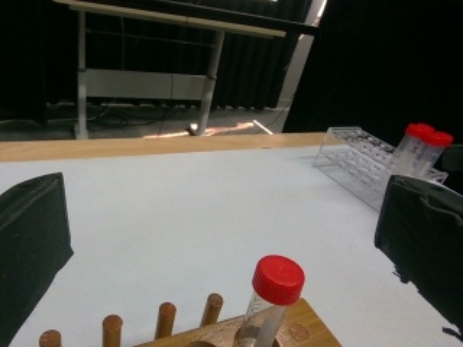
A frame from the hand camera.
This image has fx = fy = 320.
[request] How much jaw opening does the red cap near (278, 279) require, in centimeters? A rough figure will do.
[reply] Close to 2 centimeters.
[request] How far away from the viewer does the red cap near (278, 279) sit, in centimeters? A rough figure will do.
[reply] It's roughly 13 centimeters from the lens.
